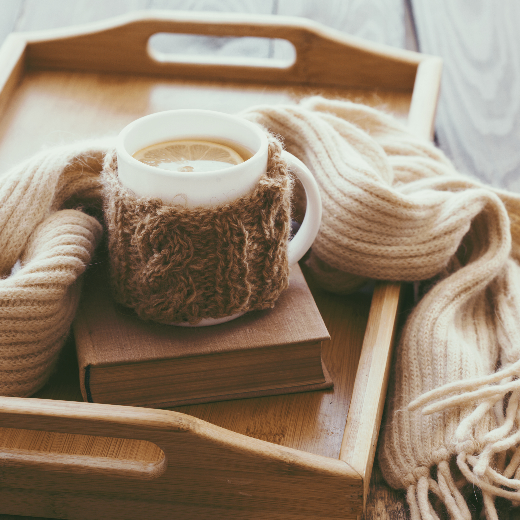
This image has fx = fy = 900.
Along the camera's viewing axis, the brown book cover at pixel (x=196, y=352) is 48.8 centimeters out.
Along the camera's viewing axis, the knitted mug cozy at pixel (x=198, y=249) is 46.3 centimeters out.
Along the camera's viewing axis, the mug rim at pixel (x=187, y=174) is 44.6 centimeters out.
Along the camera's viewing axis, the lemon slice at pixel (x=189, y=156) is 48.8 centimeters out.
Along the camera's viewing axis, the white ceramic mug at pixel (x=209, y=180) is 44.9 centimeters out.
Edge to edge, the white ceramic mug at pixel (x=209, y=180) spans 11.5 centimeters.
